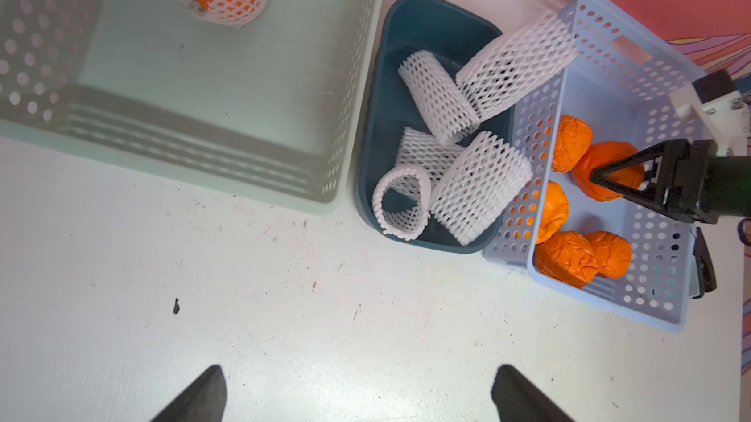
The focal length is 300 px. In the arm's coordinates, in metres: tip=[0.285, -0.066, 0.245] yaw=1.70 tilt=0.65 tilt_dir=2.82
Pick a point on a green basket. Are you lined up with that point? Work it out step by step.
Green basket: at (162, 146)
Where the gripper would land if lowered vertically: (290, 290)
Gap right in the image ≈ -0.123 m
Gap up in the image ≈ 0.133 m
Image right, in the arm's axes = (cos(yaw), sin(yaw)) = (cos(1.70), sin(1.70)) = (-0.129, 0.992)
Image up, in the arm's axes = (-sin(yaw), cos(yaw)) = (-0.992, -0.129)
Move = gap right × image right + gap up × image up = -0.123 × (-0.129, 0.992) + 0.133 × (-0.992, -0.129) = (-0.116, -0.139) m
New position = tip + move = (0.285, -0.066) + (-0.116, -0.139) = (0.169, -0.205) m
Distance to move = √((-0.116)² + (-0.139)²) = 0.181 m
Lined up (within 0.02 m)? 0.181 ≥ 0.02, so no
